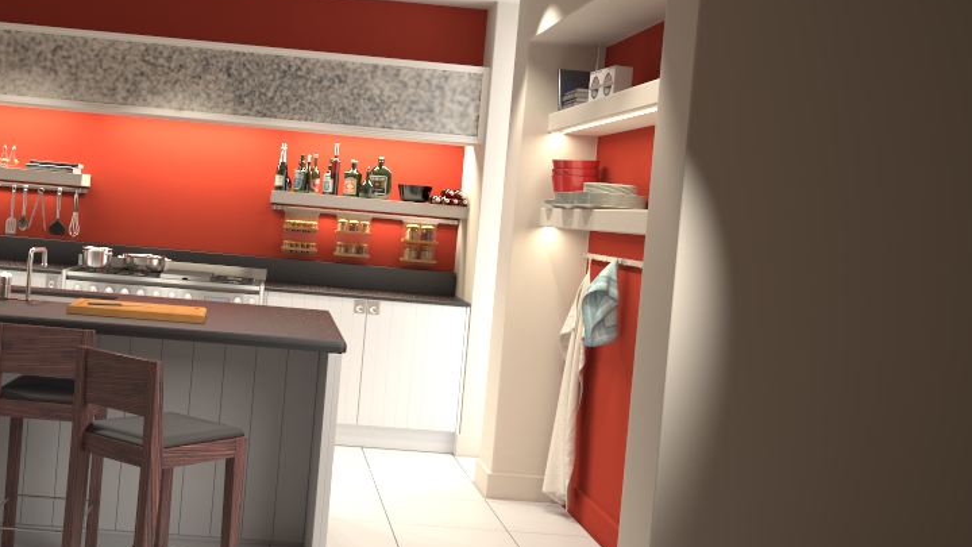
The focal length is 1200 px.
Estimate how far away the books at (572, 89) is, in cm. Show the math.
Edges: (560, 68), (560, 110)
Physical span ≈ 22.8 cm
Apparent span = 110 - 68 = 42 px
Distance = focal length * physical span / apparent span = 1200 * 22.8 / 42 = 651.4 cm
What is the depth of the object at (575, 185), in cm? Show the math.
Edges: (552, 178), (598, 180)
Physical span ≈ 24.8 cm
Apparent span = sqrt((598 - 552)^2 + (180 - 178)^2) = 46 px
Distance = focal length * physical span / apparent span = 1200 * 24.8 / 46 = 647.0 cm
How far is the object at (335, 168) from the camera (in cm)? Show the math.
Edges: (335, 144), (335, 195)
Physical span ≈ 35.7 cm
Apparent span = 195 - 144 = 51 px
Distance = focal length * physical span / apparent span = 1200 * 35.7 / 51 = 840.0 cm
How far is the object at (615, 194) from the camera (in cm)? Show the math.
Edges: (583, 191), (643, 195)
Physical span ≈ 28.9 cm
Apparent span = sqrt((643 - 583)^2 + (195 - 191)^2) = 60 px
Distance = focal length * physical span / apparent span = 1200 * 28.9 / 60 = 578.0 cm
